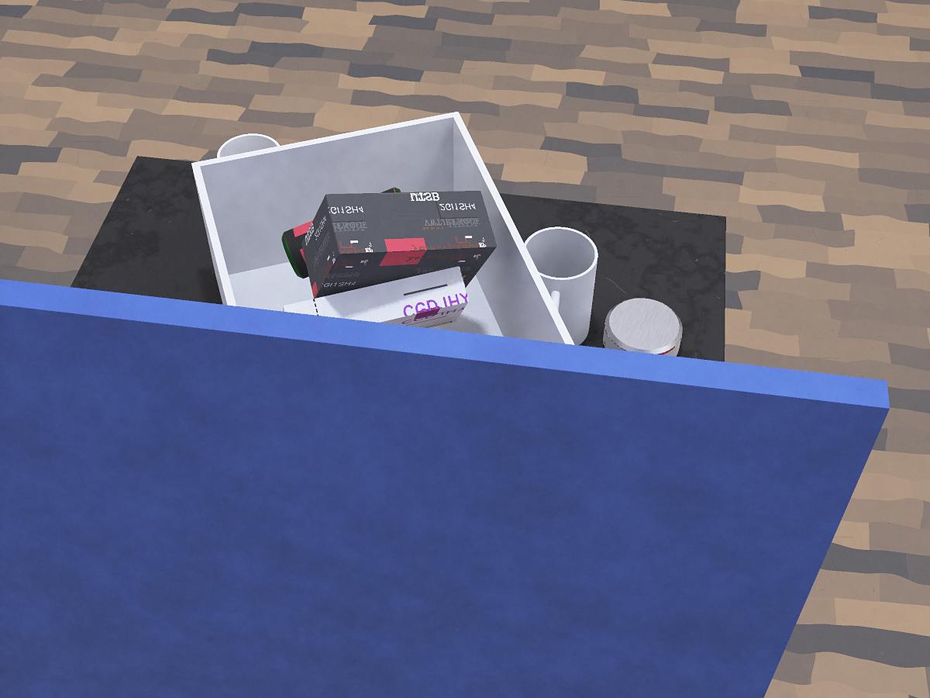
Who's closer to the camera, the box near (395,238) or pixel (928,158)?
The box near (395,238)
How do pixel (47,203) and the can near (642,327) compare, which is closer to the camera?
The can near (642,327)
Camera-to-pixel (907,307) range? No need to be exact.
Approx. 7 feet
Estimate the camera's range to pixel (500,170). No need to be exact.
Approx. 8 feet
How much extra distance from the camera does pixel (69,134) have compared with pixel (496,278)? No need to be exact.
Approx. 4 feet
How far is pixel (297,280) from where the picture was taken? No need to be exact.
Approx. 5 feet
